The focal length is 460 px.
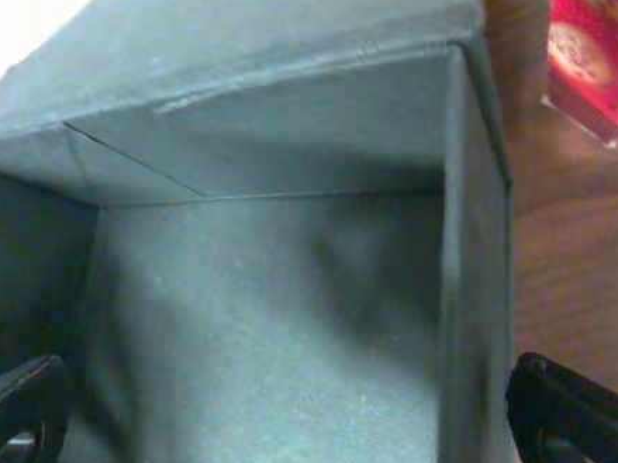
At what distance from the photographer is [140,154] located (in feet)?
0.49

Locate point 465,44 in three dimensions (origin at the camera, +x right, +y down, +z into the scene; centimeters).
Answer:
(2.9, -3.5, 8.5)

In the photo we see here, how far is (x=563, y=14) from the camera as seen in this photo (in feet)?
0.34

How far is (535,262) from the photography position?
0.14 m

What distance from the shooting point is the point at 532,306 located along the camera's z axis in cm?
13.9

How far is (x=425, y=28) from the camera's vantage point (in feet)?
0.28

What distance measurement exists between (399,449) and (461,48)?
11.8 centimetres

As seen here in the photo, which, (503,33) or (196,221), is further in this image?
(196,221)

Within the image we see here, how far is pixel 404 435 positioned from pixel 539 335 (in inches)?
2.01

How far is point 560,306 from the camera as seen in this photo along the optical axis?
136 mm

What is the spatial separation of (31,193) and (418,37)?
18.3 cm

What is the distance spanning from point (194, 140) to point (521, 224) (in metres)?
0.10

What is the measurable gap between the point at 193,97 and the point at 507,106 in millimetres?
105

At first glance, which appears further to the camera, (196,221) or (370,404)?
(196,221)

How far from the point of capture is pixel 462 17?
8.4cm

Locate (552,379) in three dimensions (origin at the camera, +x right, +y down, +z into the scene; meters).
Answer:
(0.044, 0.027, 0.085)

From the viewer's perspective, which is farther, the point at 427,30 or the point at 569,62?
the point at 569,62

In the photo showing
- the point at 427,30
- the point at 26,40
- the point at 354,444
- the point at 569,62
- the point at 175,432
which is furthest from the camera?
the point at 26,40

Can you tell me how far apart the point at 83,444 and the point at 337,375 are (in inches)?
5.10

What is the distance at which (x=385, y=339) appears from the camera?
15.5 centimetres

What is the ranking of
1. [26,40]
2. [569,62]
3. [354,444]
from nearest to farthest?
[569,62] < [354,444] < [26,40]

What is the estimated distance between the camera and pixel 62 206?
0.684 feet

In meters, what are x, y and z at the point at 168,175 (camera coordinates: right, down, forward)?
(-0.053, -0.021, 0.167)
